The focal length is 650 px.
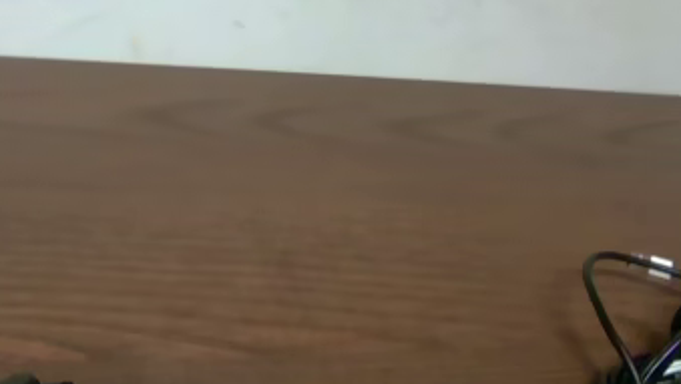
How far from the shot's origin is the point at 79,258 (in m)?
0.37

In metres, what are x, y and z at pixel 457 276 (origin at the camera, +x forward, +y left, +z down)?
(0.391, -0.070, 0.051)

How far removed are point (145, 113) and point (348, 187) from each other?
0.18 metres

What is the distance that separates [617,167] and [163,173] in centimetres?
35.9

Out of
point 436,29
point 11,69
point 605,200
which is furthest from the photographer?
point 436,29

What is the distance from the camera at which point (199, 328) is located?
333mm

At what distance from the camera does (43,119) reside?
1.610 ft

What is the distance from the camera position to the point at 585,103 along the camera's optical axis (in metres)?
0.64

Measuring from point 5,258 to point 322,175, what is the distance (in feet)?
0.68

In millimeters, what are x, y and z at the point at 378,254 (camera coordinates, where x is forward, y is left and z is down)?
(400, -24, 38)

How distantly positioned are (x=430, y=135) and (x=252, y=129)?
0.15 metres

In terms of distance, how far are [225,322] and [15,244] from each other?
0.437 ft

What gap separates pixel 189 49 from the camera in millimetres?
592

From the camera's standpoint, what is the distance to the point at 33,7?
1.823 feet

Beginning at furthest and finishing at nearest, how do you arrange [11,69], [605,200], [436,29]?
[436,29], [11,69], [605,200]

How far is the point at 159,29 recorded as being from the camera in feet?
1.90

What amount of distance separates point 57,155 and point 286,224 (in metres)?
0.17

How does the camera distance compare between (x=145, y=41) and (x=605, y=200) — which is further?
(x=145, y=41)

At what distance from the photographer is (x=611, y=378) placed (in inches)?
12.08

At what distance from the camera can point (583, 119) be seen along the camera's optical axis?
0.61 m

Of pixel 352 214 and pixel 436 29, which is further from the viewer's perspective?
pixel 436 29

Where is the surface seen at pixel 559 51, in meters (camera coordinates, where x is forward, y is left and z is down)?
(0.643, -0.219, -0.141)
